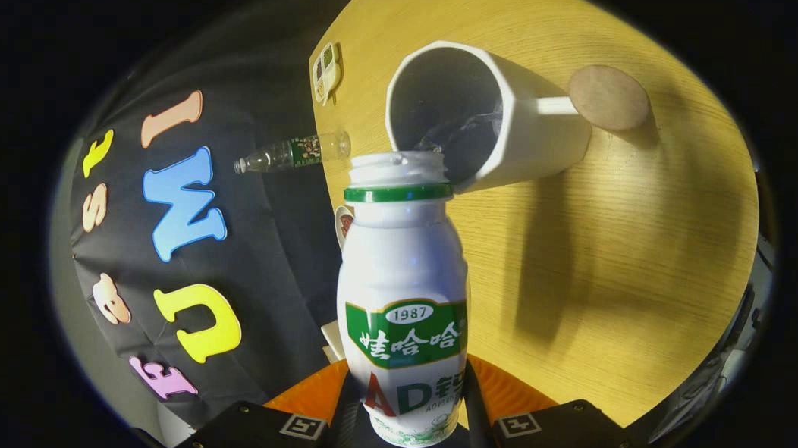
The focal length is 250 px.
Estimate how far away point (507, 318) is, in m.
0.25
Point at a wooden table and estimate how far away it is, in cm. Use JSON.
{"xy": [605, 267], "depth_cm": 14.9}
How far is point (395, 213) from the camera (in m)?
0.08
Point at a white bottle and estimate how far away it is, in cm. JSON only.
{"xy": [404, 282], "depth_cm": 8.1}
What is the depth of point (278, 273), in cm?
68.7
